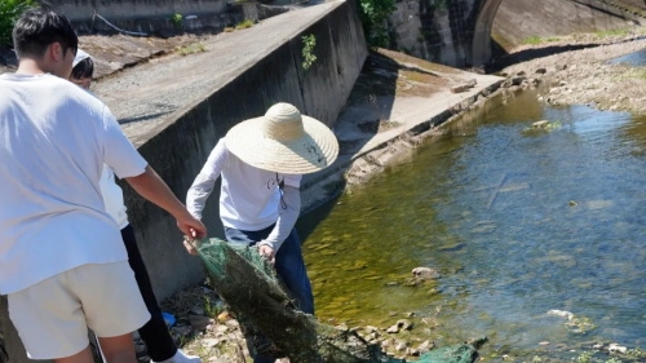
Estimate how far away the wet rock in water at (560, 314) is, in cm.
592.2
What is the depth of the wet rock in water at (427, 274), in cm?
728.1
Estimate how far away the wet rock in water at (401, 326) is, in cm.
609.4
